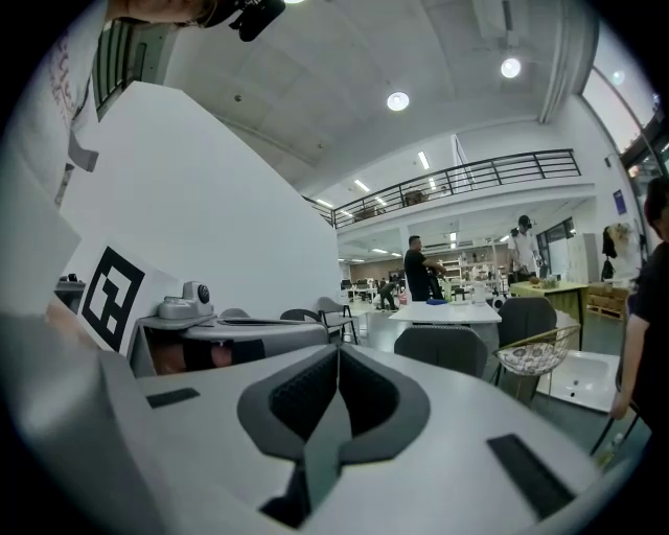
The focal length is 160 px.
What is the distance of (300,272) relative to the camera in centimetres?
227.3

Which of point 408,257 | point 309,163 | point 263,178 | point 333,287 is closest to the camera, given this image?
point 263,178

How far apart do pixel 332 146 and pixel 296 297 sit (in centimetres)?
561.6

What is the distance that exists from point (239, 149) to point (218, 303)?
6.415 feet

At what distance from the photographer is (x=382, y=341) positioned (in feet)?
8.22

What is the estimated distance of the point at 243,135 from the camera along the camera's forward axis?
395.9cm

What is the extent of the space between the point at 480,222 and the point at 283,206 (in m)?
4.77

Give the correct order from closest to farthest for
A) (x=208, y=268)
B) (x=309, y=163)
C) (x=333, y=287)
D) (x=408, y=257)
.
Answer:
(x=208, y=268)
(x=408, y=257)
(x=333, y=287)
(x=309, y=163)

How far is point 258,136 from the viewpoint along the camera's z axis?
408.7cm

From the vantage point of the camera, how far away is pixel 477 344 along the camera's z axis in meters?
0.45

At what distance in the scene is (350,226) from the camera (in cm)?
482.7

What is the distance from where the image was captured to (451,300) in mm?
1226

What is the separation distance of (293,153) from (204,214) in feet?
17.28

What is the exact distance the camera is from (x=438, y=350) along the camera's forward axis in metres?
0.55

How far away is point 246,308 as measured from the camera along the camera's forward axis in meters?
1.57

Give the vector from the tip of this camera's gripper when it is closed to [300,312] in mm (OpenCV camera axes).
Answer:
(-487, 566, 1950)

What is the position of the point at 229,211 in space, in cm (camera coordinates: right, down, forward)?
(-120.3, -62.2, 151.3)

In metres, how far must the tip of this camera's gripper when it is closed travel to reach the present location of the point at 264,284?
1.90

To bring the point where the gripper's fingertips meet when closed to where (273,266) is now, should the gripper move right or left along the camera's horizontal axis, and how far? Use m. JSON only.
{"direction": "left", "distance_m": 0.803}

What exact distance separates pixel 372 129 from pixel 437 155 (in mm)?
2580

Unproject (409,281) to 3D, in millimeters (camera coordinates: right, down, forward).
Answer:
(1137, 228, 2361)

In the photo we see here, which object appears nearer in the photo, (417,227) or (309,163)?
(417,227)

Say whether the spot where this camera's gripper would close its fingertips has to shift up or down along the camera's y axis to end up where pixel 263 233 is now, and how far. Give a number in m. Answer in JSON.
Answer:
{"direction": "up", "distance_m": 0.476}

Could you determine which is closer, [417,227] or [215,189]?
[215,189]

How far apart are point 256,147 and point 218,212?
17.240 ft

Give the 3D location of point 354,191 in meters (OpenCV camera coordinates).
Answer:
(0.870, -3.714, 7.307)

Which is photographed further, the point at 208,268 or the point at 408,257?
the point at 408,257
